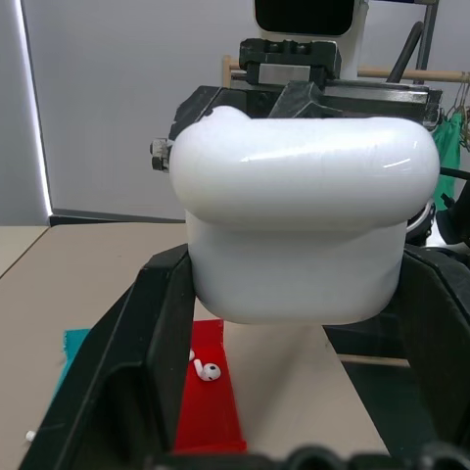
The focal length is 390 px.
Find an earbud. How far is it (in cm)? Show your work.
Pixel: (210, 372)
Opposite edges: (195, 368), (219, 375)
Apparent size = sqrt((219 - 195)^2 + (375 - 368)^2) = 25 px
Physical size ≈ 2.2 cm
Distance from the camera = focal length * physical size / apparent size = 390 * 2.2 / 25 = 34.3 cm
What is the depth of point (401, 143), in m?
0.068
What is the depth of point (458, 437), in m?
0.066
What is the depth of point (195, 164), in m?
0.069
